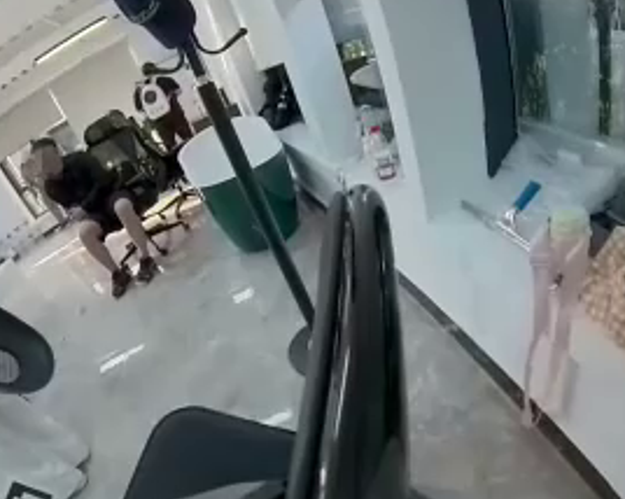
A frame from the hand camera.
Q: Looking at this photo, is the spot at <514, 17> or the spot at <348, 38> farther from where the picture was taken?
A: The spot at <348, 38> is deeper.
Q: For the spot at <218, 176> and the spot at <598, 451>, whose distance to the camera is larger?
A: The spot at <218, 176> is further away.
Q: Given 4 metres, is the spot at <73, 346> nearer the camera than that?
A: yep
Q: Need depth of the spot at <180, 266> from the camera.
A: Somewhere near 2.50 metres.
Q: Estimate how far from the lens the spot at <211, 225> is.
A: Estimated at 2.97 metres.
